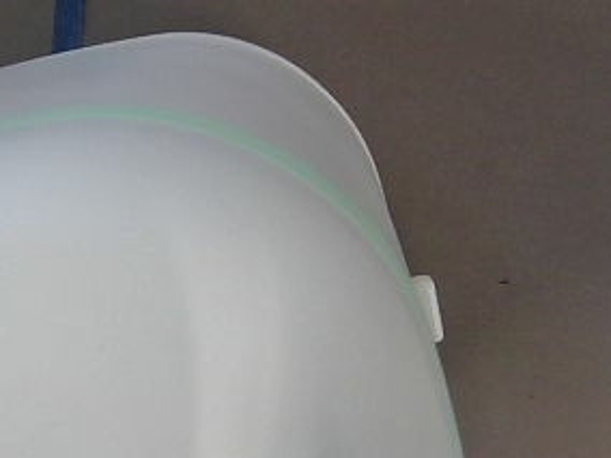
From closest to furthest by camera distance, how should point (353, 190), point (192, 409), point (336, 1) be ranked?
1. point (192, 409)
2. point (353, 190)
3. point (336, 1)

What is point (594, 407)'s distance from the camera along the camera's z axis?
0.35 meters

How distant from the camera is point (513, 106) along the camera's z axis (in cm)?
31.5

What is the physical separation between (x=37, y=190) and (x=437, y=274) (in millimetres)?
203

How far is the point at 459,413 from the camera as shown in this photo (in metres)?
0.35

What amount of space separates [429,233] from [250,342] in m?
0.19

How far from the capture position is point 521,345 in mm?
342

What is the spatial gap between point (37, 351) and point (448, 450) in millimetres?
71

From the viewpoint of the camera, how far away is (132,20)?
0.31 meters

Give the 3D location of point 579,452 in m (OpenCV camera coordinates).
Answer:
(0.095, 0.078, 0.354)

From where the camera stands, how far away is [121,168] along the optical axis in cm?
15.4

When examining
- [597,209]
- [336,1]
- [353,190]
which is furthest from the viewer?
[597,209]

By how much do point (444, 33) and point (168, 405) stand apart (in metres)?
0.19

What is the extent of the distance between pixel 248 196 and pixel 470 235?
0.18 m

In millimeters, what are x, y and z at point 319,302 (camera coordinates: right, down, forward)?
(2, 11, 153)

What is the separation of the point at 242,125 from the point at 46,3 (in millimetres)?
155

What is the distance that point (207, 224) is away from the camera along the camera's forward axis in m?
0.15

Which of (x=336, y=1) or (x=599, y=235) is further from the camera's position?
(x=599, y=235)

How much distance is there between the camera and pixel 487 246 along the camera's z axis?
330 millimetres

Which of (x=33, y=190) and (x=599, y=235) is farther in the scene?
(x=599, y=235)

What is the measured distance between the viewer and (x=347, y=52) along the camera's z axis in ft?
1.02

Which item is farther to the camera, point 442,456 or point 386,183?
point 386,183

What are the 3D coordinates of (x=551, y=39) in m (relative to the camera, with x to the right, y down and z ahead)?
(0.073, -0.056, 0.308)
